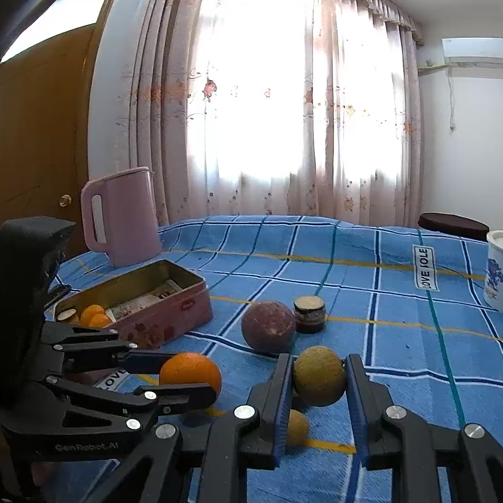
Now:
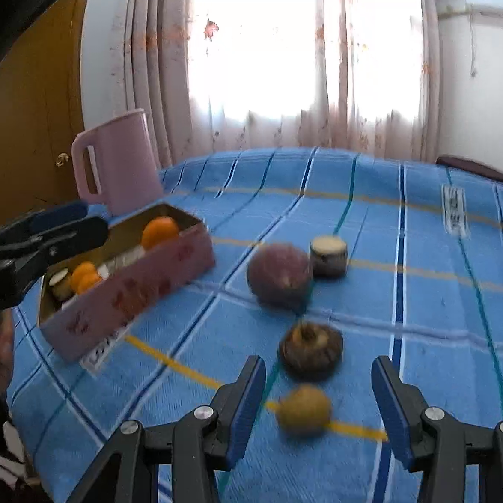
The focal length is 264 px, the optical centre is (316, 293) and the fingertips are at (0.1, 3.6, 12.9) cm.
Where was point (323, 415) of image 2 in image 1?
[301, 434]
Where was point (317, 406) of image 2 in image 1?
[297, 426]
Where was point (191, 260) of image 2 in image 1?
[192, 312]
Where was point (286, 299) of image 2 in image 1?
[273, 348]
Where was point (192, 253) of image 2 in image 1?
[193, 307]
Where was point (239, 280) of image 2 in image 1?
[234, 332]
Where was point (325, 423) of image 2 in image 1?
[304, 439]
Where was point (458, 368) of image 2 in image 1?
[418, 398]
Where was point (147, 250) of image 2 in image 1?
[153, 301]
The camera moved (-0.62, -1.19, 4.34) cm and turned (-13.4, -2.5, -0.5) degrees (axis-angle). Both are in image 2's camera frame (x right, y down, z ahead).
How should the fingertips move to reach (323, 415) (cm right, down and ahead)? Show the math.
Same point in image 1: (301, 434)
Lens distortion: too large to triangulate
Depth by eye ≈ 12.2 cm
Right of the camera ≈ 0.3 cm
Down from the camera ≈ 6.1 cm
From the fingertips = (right, down, depth) − fingertips = (0.3, 6.1, 12.2) − (0.1, 3.6, 12.9) = (0.2, 2.5, -0.7) cm
Between the fingers? no
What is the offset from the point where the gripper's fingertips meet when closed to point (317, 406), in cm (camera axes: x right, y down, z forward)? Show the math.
Same point in image 1: (297, 426)
Lens distortion: too large to triangulate
Depth by eye ≈ 12.3 cm
Right of the camera ≈ 0.1 cm
Down from the camera ≈ 5.6 cm
From the fingertips = (right, down, depth) − fingertips = (0.1, 5.6, 12.3) − (0.1, 3.6, 12.9) = (0.0, 2.0, -0.6) cm
Between the fingers? maybe
